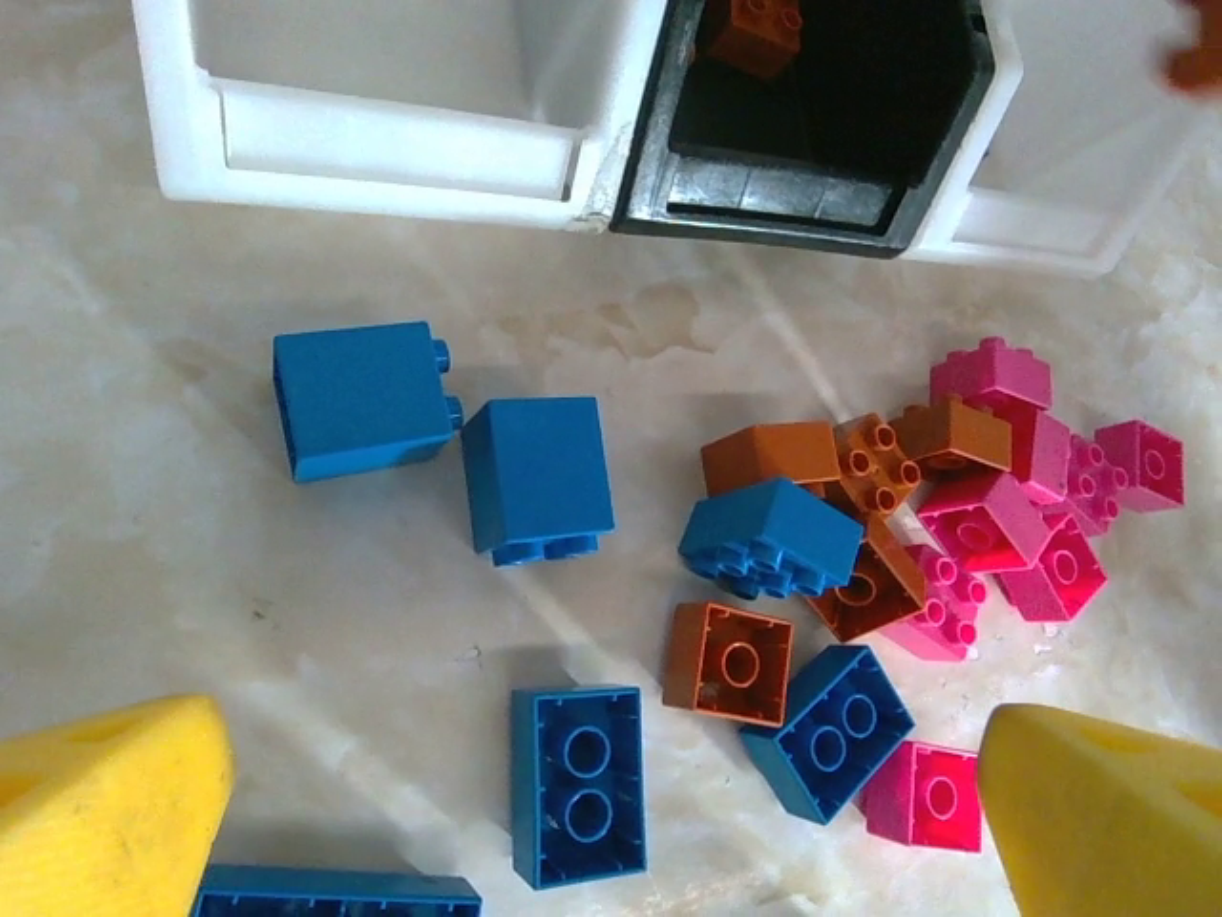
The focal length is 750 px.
**If one person said the long blue lego at (770,539) is left of the blue brick at (575,763) and another said the blue brick at (575,763) is left of the long blue lego at (770,539), which claim would be right, the second claim or the first claim?**
The second claim

**Swiping on a touchscreen showing this image from the long blue lego at (770,539) straight over to the blue brick at (575,763), would the swipe go left or right?**
Left

